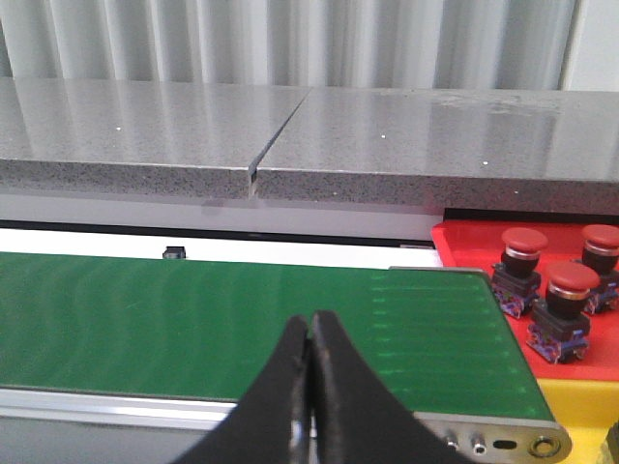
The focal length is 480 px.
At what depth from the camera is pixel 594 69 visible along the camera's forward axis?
1.02 metres

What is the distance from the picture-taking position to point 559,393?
321mm

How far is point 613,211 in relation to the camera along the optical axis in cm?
51.2

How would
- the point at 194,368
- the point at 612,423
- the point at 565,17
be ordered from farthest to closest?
1. the point at 565,17
2. the point at 612,423
3. the point at 194,368

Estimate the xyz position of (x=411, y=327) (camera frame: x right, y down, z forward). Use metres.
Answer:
(0.069, 0.070, 0.315)

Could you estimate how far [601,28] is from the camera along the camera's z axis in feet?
3.23

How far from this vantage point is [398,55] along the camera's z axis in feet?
3.57

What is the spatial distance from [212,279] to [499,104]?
0.72 m

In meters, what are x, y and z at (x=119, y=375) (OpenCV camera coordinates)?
(-0.106, 0.088, 0.273)

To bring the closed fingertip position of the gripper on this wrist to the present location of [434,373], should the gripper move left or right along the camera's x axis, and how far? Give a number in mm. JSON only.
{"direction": "right", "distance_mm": 71}

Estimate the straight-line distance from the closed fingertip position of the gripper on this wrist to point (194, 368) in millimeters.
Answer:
183

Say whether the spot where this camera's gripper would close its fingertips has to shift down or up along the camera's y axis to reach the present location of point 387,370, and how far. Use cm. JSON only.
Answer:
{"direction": "down", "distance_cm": 5.5}

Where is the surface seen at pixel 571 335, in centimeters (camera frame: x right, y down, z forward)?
(20.1, 8.7, 36.5)

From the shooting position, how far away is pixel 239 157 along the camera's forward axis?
56.9cm

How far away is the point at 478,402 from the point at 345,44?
3.208 feet

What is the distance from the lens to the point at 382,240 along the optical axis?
575mm

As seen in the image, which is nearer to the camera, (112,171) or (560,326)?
(560,326)

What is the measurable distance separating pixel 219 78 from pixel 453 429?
1.03 meters

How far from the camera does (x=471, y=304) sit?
0.34 m

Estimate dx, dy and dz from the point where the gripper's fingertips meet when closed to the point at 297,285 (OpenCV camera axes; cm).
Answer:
(-1.0, 1.7, 24.3)

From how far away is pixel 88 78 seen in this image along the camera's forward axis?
1.15m

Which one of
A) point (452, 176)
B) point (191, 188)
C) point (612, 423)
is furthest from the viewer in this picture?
point (191, 188)

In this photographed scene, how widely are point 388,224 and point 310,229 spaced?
0.305ft

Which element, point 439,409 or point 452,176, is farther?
point 452,176

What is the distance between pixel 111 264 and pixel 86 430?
0.474 ft

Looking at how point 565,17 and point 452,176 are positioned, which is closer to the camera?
point 452,176

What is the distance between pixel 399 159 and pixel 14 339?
423 mm
